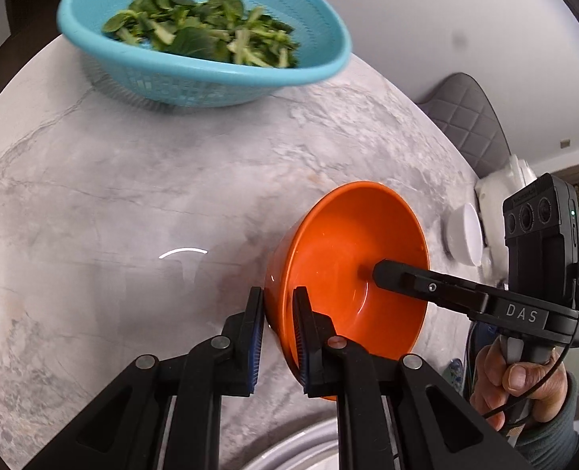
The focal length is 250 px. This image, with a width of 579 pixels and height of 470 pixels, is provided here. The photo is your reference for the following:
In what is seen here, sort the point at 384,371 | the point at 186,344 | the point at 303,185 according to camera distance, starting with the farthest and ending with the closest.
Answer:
the point at 303,185, the point at 186,344, the point at 384,371

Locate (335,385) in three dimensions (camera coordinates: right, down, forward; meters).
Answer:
(0.014, 0.045, 0.063)

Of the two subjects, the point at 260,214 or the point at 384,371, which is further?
the point at 260,214

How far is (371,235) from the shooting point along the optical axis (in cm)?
15.2

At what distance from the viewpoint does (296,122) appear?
0.702ft

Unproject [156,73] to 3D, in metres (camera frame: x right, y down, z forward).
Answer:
(-0.062, -0.077, 0.085)

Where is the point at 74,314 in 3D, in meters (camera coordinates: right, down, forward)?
(-0.133, 0.051, 0.103)

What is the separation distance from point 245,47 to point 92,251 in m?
0.197

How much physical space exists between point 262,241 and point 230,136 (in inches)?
3.37

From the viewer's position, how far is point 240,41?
0.157 metres

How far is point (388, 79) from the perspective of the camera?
2.440ft

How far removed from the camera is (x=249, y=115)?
18.8 centimetres

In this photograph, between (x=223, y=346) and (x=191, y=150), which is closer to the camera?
(x=223, y=346)

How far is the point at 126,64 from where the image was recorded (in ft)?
0.241

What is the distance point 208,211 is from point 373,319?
0.135 m

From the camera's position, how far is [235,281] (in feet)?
0.542

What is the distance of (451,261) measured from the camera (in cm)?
35.7

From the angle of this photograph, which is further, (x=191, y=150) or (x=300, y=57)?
(x=300, y=57)

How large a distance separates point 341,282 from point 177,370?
0.381 ft

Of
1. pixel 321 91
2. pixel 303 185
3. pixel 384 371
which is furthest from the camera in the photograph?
pixel 321 91

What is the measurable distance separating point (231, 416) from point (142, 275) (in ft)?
0.403

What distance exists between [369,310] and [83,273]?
190 mm

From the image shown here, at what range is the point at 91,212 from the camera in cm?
11.9
